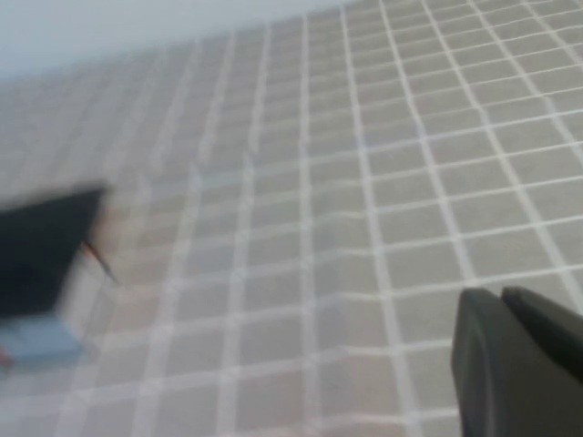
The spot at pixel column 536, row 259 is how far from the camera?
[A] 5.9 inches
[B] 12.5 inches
B

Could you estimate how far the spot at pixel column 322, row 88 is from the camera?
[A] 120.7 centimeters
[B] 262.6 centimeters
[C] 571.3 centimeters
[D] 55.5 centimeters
D

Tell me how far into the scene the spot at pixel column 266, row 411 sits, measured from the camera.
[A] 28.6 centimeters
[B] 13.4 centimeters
A

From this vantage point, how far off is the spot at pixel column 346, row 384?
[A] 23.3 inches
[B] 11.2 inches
B

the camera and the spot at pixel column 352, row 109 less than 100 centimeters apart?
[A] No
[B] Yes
B

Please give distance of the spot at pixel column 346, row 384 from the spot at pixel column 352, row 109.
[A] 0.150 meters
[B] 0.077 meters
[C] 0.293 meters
C

